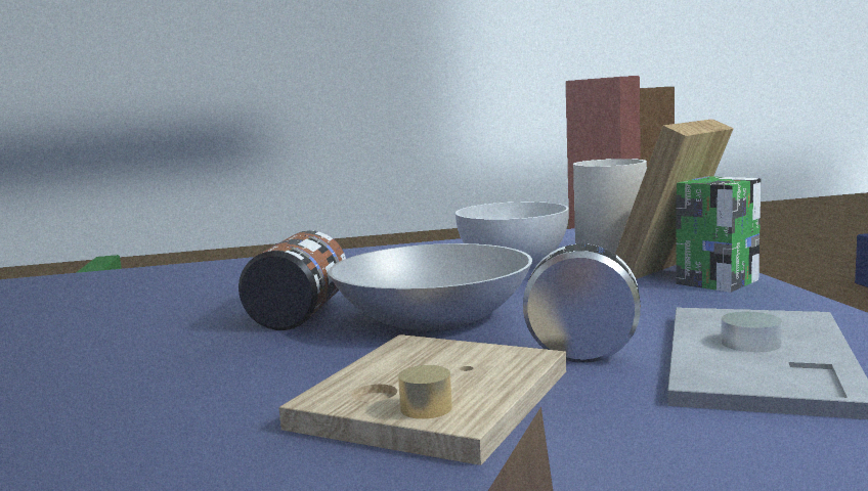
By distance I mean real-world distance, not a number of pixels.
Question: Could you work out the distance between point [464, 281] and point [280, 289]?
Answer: 185 mm.

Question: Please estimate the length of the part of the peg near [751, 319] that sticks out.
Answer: 18 mm.

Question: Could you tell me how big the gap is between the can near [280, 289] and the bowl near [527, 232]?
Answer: 152 mm.

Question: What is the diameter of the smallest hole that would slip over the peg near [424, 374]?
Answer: 32 mm.

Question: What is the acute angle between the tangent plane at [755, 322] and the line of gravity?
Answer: 89°.

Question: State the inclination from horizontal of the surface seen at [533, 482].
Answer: 58°.

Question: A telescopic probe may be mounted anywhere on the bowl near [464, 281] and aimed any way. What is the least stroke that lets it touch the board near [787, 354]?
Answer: 128 mm.

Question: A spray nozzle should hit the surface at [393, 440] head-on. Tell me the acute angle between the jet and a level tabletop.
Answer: 0°.

